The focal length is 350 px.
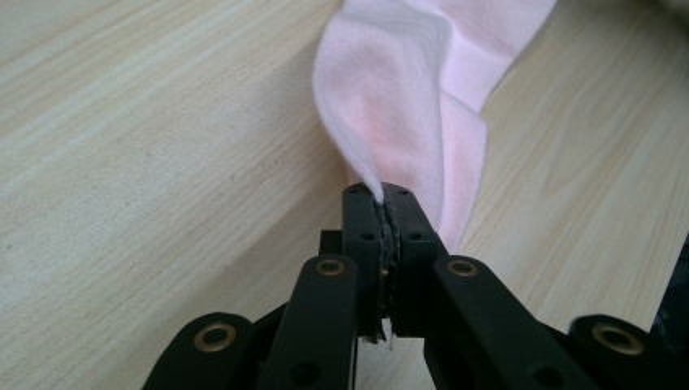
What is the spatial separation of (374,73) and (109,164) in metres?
0.09

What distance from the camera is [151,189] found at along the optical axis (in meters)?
0.11

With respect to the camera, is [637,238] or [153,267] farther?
[637,238]

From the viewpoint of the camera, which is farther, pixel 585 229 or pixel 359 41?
pixel 585 229

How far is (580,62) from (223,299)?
204mm

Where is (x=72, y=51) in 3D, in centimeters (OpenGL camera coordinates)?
(-8.9, 4.7, -11.5)

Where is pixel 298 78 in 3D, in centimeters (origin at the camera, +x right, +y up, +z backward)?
(-1.7, 4.4, -13.4)

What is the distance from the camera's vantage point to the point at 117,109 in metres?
0.11

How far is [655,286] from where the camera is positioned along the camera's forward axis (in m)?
0.15

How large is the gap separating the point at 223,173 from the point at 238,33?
0.189 feet

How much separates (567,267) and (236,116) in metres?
0.14

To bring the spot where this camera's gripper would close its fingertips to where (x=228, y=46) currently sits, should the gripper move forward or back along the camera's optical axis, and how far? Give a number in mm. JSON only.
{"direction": "forward", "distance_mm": 18}

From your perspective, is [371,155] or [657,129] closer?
[371,155]

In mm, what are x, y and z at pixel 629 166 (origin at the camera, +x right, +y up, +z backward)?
(137, 13, -167)

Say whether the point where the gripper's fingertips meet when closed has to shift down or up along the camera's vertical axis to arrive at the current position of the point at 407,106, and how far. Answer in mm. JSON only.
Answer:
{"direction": "up", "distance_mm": 33}

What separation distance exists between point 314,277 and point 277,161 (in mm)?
62

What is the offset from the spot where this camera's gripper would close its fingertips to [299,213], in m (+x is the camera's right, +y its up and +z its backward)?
(-0.025, 0.000, -0.005)

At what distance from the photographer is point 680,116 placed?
189 mm

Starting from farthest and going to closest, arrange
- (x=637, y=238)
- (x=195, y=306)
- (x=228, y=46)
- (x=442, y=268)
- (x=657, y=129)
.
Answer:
(x=657, y=129) → (x=637, y=238) → (x=228, y=46) → (x=195, y=306) → (x=442, y=268)

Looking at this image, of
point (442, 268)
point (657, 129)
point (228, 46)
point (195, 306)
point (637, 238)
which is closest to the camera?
point (442, 268)

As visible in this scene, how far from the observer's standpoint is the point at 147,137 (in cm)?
11.3

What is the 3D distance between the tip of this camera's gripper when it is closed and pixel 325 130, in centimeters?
3.3

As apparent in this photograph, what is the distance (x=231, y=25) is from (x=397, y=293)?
117mm

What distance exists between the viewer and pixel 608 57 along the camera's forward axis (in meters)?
0.19

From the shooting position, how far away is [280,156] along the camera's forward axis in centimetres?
12.2

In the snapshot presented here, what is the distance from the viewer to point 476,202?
0.13m

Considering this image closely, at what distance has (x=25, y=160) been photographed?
0.333ft
